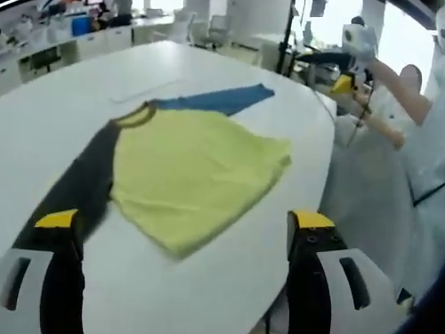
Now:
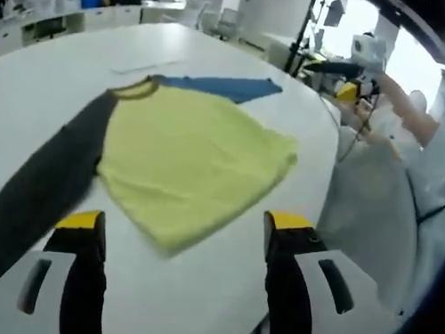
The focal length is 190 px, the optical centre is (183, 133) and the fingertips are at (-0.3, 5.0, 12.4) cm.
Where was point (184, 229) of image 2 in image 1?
[189, 236]
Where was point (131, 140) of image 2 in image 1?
[136, 165]
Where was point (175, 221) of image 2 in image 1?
[181, 231]
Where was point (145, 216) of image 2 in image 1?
[155, 229]
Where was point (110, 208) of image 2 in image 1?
[125, 226]
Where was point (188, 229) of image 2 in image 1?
[192, 236]
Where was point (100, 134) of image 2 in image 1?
[109, 163]
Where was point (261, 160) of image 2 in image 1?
[254, 168]
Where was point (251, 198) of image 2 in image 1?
[246, 203]
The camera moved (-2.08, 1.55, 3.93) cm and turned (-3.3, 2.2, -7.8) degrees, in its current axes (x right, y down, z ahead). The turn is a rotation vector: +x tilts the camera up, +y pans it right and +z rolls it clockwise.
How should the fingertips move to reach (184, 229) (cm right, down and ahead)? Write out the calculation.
Match in image 1: (189, 236)
Lens distortion: too large to triangulate
Estimated depth ≈ 20.6 cm
Right of the camera ≈ 0.2 cm
Down from the camera ≈ 11.4 cm
From the fingertips = (right, down, depth) - fingertips = (0.2, 11.4, 20.6) - (-0.3, 5.0, 12.4) = (0.5, 6.4, 8.2) cm
Between the fingers? no
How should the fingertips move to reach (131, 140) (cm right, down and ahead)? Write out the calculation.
Match in image 1: (136, 165)
Lens distortion: small
With the camera's turn undone = (136, 165) rotated by (3.3, -2.2, 7.8) degrees = (125, 147)
Parallax in y = 147 - 140 = 7 px, too small to triangulate
Estimated depth ≈ 30.6 cm
Right of the camera ≈ -8.6 cm
Down from the camera ≈ 1.0 cm
From the fingertips = (right, down, depth) - fingertips = (-8.6, 1.0, 30.6) - (-0.3, 5.0, 12.4) = (-8.3, -4.0, 18.2) cm
Between the fingers? no
